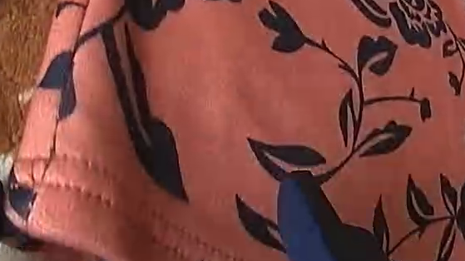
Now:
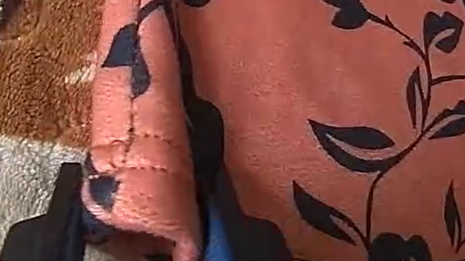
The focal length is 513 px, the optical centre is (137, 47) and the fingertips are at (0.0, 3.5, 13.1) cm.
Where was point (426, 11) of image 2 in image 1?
[361, 35]
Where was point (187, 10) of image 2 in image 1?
[140, 33]
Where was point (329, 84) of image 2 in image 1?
[268, 106]
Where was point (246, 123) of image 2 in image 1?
[191, 141]
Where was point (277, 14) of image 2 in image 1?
[221, 39]
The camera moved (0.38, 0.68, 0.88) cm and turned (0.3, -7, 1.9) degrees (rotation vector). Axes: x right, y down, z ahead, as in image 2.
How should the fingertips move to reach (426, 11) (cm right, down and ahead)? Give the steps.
In image 1: (361, 35)
Lens distortion: too large to triangulate
Depth by eye ≈ 17.8 cm
Right of the camera ≈ 11.3 cm
Down from the camera ≈ -1.4 cm
From the fingertips = (right, down, depth) - fingertips = (11.3, -1.4, 17.8) - (0.0, 3.5, 13.1) = (11.3, -4.9, 4.7) cm
Between the fingers? no
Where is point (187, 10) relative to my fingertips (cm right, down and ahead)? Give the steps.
In image 1: (140, 33)
Lens distortion: small
Corrected for the turn = (140, 33) rotated by (-0.3, 7, -1.9) degrees = (203, 34)
Parallax in y = 34 - 10 = 24 px
Pixels from centre = 34 - 47 = -13 px
Depth = (focal length × move down - pixels from centre × move ahead) / parallax = (513 × 0.68 - (-13) × 0.88) / 24 = (348.84 - (-11.44)) / 24 = 360.28 / 24 = 15.0 cm
Right of the camera = (x - centre x) × depth / focal length = (187 - 137) × 15.0 / 513 = 1.5 cm
Down from the camera = (y - centre y) × depth / focal length = (10 - 47) × 15.0 / 513 = -1.1 cm
From the fingertips = (right, down, depth) - fingertips = (1.5, -1.1, 15.0) - (0.0, 3.5, 13.1) = (1.5, -4.6, 1.9) cm
Between the fingers? no
